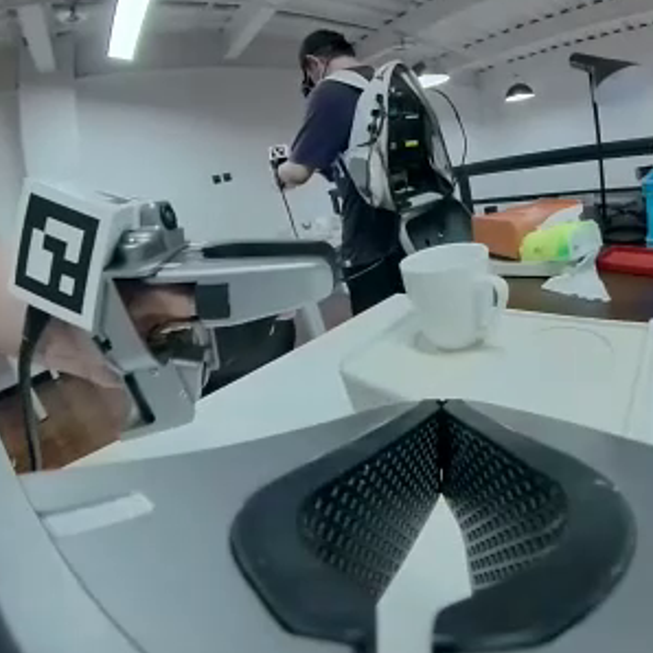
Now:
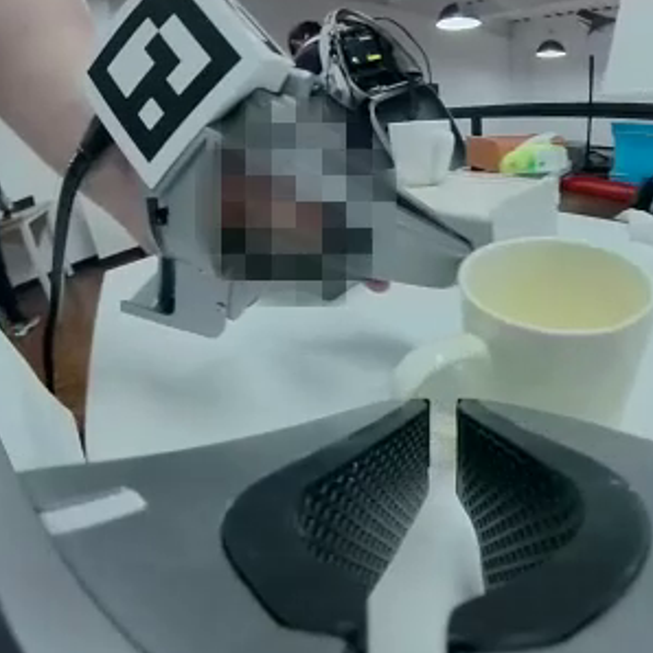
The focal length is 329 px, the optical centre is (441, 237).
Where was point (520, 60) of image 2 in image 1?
[489, 108]
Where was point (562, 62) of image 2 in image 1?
[531, 103]
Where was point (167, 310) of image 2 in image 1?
moved
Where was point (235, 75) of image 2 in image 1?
moved
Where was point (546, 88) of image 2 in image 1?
[522, 133]
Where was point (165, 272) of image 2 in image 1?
moved
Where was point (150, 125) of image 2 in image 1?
moved
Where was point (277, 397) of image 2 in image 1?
out of view
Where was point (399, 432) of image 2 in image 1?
on the gripper
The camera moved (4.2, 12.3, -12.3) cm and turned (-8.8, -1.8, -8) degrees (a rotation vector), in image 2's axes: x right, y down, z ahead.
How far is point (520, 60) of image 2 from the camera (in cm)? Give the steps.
Match in image 1: (489, 108)
Lens distortion: too large to triangulate
Depth by eye ≈ 538.2 cm
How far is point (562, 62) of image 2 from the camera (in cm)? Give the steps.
Match in image 1: (531, 103)
Lens distortion: too large to triangulate
Depth by eye ≈ 504.2 cm
